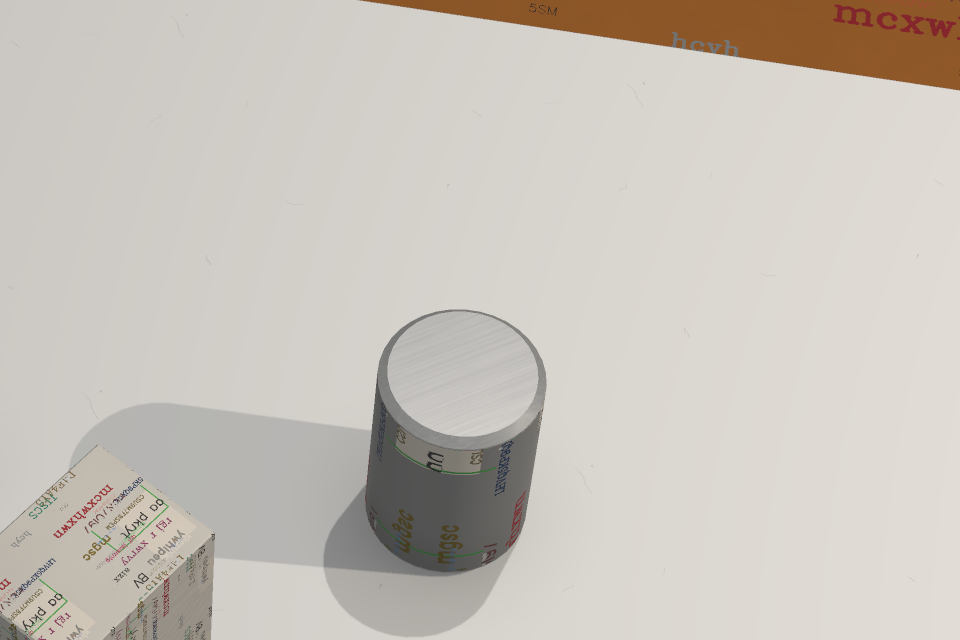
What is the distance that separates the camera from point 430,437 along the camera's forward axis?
1.630 m

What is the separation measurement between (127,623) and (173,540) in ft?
0.129

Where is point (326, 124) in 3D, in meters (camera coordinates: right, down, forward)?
(-0.075, -0.096, 1.861)

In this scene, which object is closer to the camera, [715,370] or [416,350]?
[416,350]

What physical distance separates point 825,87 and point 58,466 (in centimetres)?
44.1

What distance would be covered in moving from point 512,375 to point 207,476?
6.75 inches

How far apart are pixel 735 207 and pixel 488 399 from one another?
0.258 m

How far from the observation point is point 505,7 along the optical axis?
10.045 ft

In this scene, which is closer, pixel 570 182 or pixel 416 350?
pixel 416 350

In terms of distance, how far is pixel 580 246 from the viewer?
1.830 meters

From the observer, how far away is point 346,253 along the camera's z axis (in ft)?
5.960

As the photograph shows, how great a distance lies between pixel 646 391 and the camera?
1.784m

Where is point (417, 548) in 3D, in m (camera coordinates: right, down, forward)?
(-0.028, 0.103, 1.701)

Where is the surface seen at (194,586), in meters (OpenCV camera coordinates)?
(-0.115, 0.108, 1.531)

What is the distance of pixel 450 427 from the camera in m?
1.631

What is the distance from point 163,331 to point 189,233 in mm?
59

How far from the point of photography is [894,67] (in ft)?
10.030

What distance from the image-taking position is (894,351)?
1809 mm

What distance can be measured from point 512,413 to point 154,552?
7.94 inches

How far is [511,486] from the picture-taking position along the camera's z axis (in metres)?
1.672

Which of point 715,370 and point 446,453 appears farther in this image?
point 715,370
